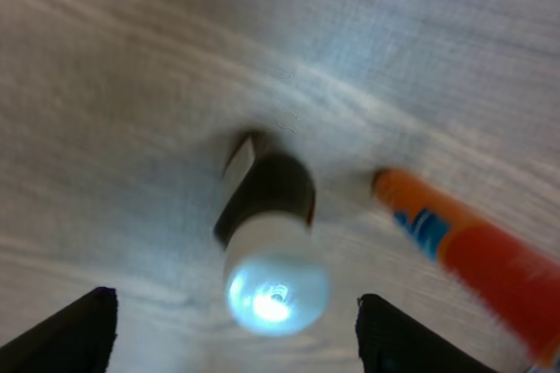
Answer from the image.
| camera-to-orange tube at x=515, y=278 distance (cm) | 10.1 |
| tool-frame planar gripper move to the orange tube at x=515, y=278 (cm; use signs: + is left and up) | -8.5, 0.3 |
